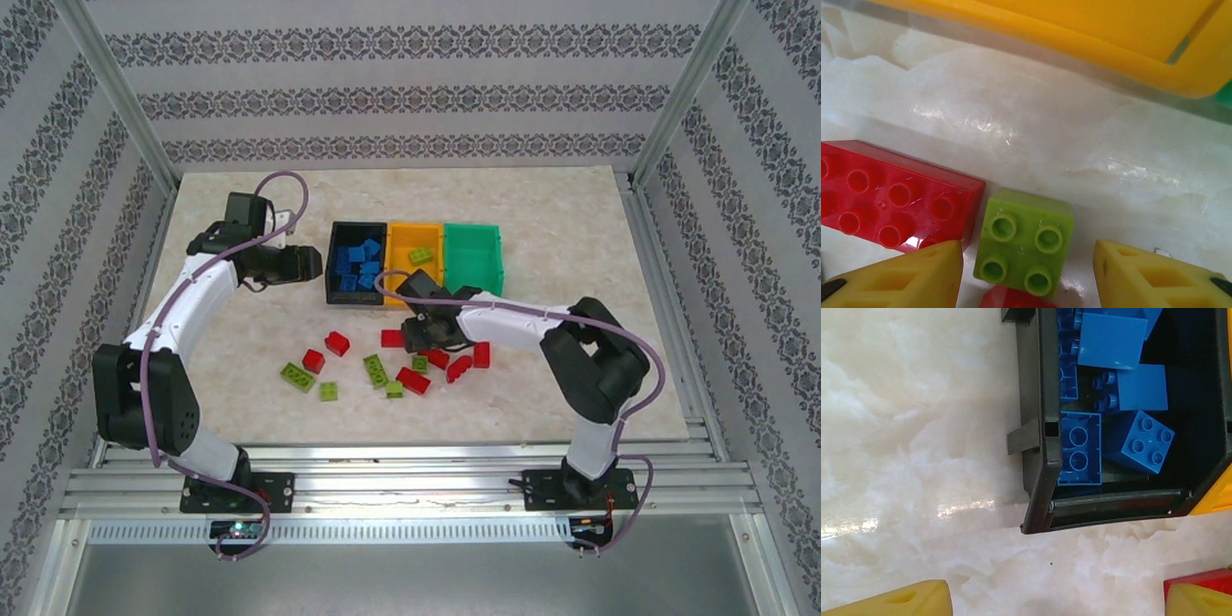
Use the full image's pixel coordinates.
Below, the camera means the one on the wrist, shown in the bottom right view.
<question>Work out how far the gripper fingertips are from the black plastic bin seen at 1042,384.
A. 7.3 cm
B. 15.7 cm
C. 10.7 cm
D. 23.1 cm</question>
<answer>C.</answer>
